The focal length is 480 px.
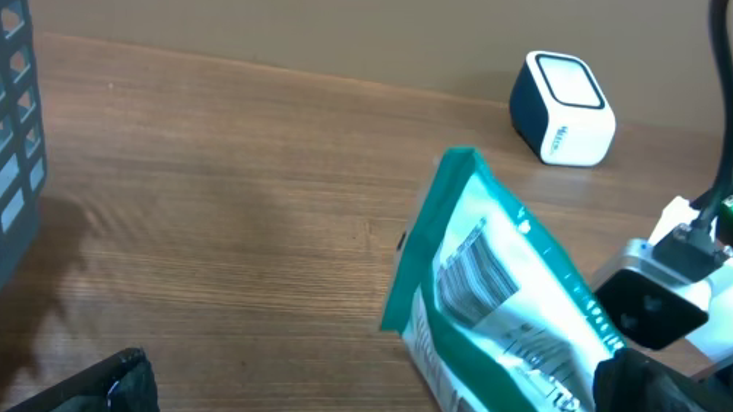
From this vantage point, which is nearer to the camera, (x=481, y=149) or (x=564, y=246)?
(x=564, y=246)

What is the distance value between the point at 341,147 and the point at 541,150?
0.22 m

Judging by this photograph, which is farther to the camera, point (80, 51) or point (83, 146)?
point (80, 51)

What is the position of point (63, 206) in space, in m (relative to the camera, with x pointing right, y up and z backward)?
(-0.214, 0.000, -0.340)

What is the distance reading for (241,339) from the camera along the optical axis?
280 mm

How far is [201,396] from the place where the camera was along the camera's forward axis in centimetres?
24.9

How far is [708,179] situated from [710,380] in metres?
0.49

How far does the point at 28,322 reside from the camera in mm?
265

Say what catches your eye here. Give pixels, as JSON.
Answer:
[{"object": "barcode", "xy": [477, 277]}, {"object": "packet", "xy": [513, 323]}]

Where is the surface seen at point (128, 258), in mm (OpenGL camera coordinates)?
(-155, -34, -314)

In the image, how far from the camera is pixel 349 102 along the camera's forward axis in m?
0.55

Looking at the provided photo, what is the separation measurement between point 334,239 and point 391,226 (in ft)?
0.17

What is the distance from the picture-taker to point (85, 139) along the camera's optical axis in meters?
0.41

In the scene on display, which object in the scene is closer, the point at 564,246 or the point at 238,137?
the point at 564,246

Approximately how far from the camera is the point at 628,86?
646 millimetres

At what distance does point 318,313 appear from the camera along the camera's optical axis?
0.30 m

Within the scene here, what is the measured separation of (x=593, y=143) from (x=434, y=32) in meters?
0.23

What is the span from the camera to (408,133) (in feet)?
1.71
